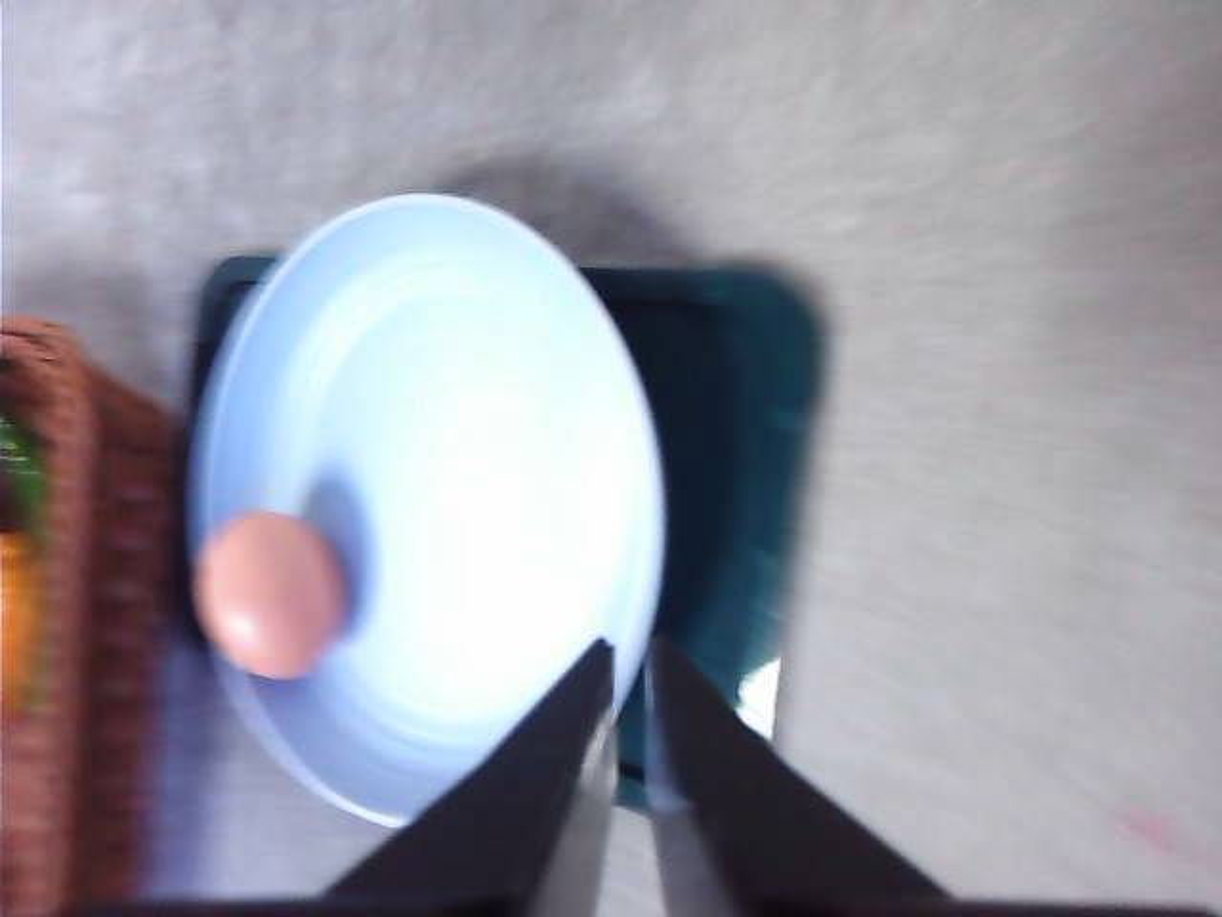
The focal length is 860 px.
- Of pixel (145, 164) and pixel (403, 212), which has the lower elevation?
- Pixel (145, 164)
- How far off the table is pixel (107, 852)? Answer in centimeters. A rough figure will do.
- 2 cm
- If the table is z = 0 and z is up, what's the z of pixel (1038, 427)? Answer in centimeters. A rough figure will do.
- 0 cm
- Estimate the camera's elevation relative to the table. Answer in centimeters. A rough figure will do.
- 24 cm
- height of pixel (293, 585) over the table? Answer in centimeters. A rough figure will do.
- 3 cm
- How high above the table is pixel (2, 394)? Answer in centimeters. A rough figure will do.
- 3 cm
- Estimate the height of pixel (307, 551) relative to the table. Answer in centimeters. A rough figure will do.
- 2 cm
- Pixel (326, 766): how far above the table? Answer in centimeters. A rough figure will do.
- 3 cm
